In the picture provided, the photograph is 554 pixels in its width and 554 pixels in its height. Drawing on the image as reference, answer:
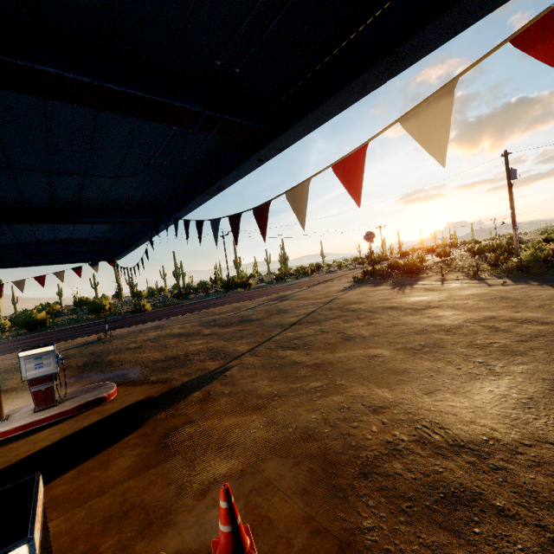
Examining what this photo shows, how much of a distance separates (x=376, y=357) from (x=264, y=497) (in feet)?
17.0

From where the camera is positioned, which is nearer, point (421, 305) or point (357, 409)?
point (357, 409)

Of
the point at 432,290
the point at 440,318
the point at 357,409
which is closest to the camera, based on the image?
the point at 357,409

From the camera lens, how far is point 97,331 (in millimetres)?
17750

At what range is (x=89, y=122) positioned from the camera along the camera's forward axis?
239 centimetres

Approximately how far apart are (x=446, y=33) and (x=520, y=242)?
56.5m

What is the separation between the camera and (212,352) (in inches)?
407

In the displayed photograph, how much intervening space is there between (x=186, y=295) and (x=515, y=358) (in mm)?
33785

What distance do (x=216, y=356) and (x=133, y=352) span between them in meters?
4.26

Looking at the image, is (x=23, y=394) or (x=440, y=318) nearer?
(x=23, y=394)

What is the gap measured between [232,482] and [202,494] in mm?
401

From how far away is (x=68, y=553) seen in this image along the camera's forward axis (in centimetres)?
312

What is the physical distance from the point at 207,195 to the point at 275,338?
8.21 m

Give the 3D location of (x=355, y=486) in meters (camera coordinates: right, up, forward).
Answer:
(1.00, -2.67, 3.54)

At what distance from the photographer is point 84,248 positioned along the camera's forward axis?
7648mm

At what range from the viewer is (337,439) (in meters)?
4.49

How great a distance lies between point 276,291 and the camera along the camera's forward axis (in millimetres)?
27547

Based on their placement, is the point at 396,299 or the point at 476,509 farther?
the point at 396,299

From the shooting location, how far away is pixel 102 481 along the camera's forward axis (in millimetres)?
4215

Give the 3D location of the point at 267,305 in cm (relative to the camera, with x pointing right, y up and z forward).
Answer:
(-64, -197, 1942)

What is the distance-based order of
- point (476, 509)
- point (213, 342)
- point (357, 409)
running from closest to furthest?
point (476, 509) → point (357, 409) → point (213, 342)

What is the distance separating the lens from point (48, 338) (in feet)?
57.5

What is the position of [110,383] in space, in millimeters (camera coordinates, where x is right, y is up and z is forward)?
(-4869, -3124, 8094)
